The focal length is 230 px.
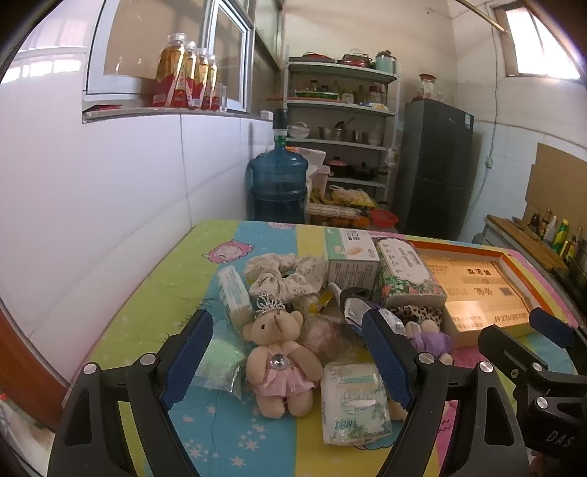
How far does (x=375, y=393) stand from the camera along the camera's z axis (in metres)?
0.156

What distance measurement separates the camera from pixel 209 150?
0.556m

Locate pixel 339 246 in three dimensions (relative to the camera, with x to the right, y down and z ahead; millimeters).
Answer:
(64, -6, 291)

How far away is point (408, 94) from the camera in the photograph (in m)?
1.697

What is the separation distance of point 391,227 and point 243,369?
4.115 ft

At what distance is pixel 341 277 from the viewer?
27.7 cm

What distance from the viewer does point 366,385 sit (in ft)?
0.536

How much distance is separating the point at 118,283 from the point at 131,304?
0.136 feet

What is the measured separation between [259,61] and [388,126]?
131.8 cm

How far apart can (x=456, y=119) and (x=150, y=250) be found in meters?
2.233

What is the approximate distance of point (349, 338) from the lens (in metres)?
0.208

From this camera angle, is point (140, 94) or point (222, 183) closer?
point (140, 94)

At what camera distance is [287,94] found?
156.9 centimetres

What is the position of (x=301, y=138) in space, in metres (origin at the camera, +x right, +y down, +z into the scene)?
(0.099, -0.994, 1.830)

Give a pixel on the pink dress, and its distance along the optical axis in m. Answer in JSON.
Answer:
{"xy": [279, 361], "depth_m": 0.182}

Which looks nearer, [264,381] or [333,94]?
[264,381]

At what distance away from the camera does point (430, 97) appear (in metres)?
1.508

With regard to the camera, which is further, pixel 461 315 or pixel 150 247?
pixel 150 247

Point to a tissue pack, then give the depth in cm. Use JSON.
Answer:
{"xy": [354, 401], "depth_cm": 15.1}
